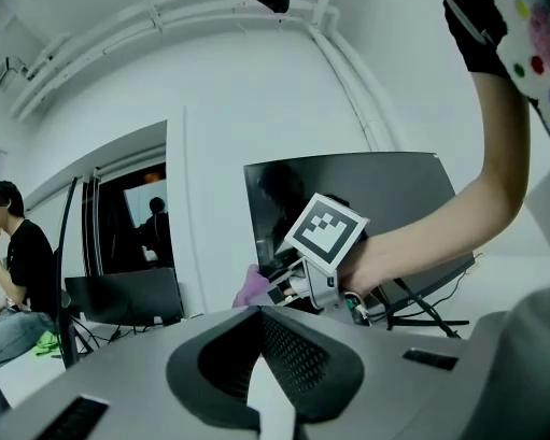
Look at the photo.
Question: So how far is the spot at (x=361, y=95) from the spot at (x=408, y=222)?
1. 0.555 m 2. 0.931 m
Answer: 2.

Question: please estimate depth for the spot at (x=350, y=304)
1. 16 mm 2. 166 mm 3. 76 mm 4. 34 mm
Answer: 2.

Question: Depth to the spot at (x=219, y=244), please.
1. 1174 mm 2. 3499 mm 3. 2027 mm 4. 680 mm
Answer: 4.

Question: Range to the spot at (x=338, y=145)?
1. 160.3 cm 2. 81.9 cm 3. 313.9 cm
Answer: 2.

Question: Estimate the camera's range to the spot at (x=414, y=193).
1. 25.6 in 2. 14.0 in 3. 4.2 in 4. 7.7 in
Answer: 2.

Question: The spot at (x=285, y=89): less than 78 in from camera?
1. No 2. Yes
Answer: 2.

